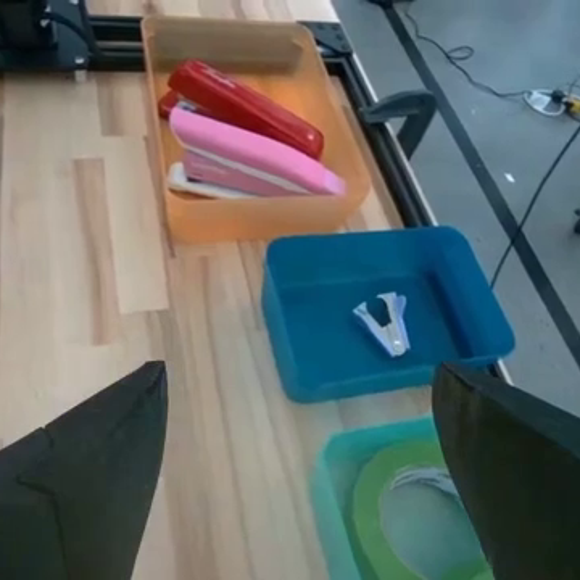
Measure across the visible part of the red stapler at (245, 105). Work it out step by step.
Physical size ≈ 14.5 cm
Edge pixels: (170, 85), (310, 124)
Size in the image = √((310 - 170)² + (124 - 85)²) = 145 px
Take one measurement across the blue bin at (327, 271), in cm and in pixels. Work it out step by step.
Physical size ≈ 13.3 cm
Edge pixels: (374, 232), (398, 388)
Size in the image = √((398 - 374)² + (388 - 232)²) = 158 px
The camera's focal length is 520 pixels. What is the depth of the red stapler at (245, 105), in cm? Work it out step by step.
Distance = focal length · physical size / size in the image = 520 · 14.5 / 145 = 52.0 cm
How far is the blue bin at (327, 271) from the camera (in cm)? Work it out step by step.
Distance = focal length · physical size / size in the image = 520 · 13.3 / 158 = 43.8 cm
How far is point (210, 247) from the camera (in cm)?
48.6
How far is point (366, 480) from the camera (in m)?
0.372
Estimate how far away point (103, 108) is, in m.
0.552
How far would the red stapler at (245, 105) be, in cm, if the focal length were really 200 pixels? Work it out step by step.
Distance = focal length · physical size / size in the image = 200 · 14.5 / 145 = 20.0 cm
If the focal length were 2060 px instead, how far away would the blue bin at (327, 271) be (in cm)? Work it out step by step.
Distance = focal length · physical size / size in the image = 2060 · 13.3 / 158 = 173.4 cm
